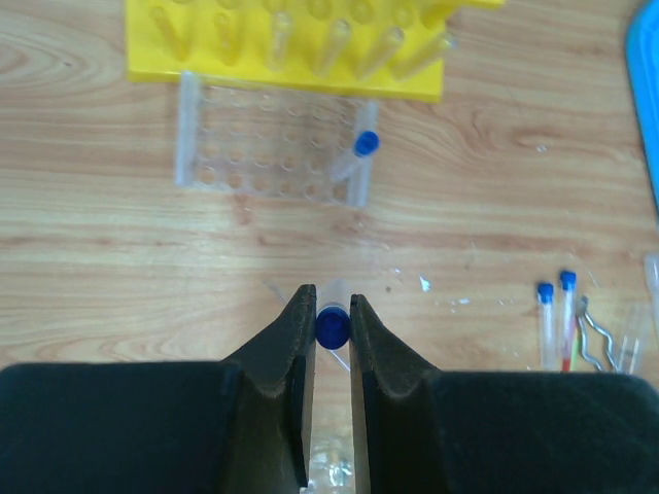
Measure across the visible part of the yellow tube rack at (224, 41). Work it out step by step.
Real size: about 20.6 cm
Edge pixels: (127, 50), (441, 50)
Size in pixels = 441 - 127 = 314 px
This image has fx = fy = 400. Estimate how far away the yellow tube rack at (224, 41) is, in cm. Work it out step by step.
Distance = focal length * real size / size in pixels = 400 * 20.6 / 314 = 26.2 cm
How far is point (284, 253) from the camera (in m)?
0.321
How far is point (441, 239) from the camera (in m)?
0.347
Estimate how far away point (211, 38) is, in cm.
27.6
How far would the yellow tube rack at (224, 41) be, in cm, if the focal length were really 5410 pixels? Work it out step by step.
Distance = focal length * real size / size in pixels = 5410 * 20.6 / 314 = 354.9 cm
